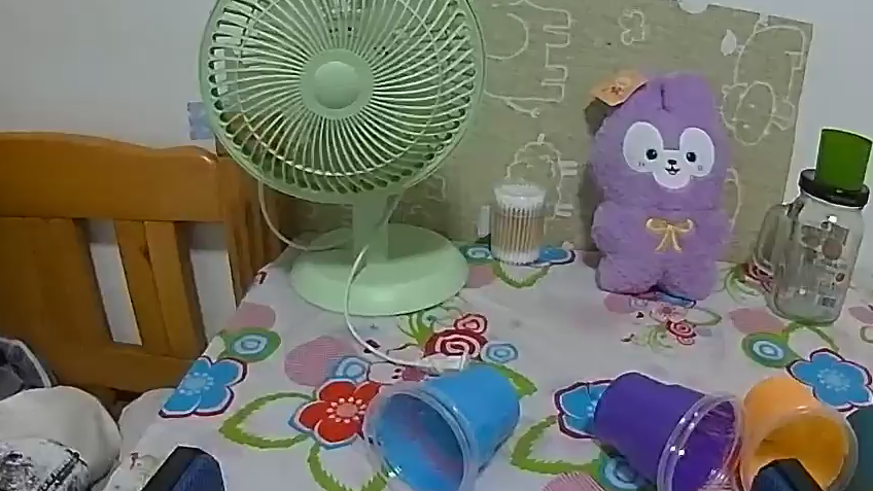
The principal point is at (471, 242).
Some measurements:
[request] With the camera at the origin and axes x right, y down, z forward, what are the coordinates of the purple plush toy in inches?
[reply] (6.7, -1.6, 23.1)
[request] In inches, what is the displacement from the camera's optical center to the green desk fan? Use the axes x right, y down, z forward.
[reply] (-3.9, -6.1, 16.6)
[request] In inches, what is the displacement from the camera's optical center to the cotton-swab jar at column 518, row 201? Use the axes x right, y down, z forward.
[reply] (1.5, -2.8, 25.5)
